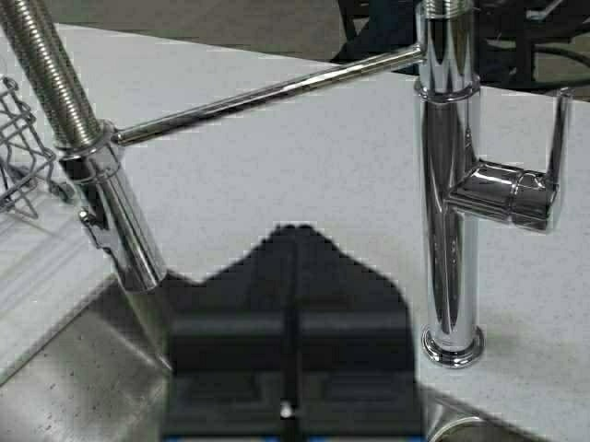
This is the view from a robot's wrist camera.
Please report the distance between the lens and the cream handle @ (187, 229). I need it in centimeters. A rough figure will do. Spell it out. not in frame
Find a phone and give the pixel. no phone visible
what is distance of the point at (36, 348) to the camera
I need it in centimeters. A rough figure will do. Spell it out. sixty-one centimetres
